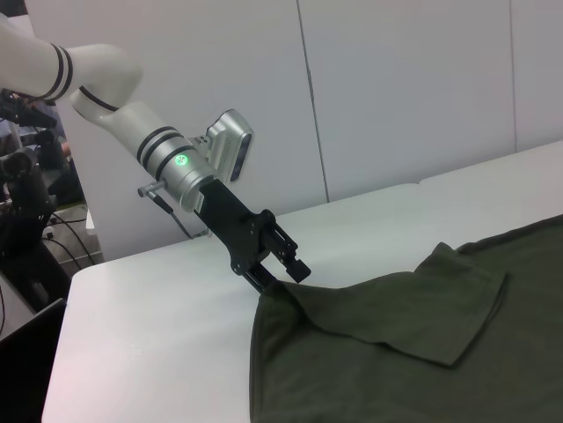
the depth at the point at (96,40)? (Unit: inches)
31.3

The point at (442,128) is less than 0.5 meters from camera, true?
No

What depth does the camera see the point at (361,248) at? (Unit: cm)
72.5

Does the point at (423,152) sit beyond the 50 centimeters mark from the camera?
Yes

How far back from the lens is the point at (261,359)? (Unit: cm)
50.9

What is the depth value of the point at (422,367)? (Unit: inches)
17.9

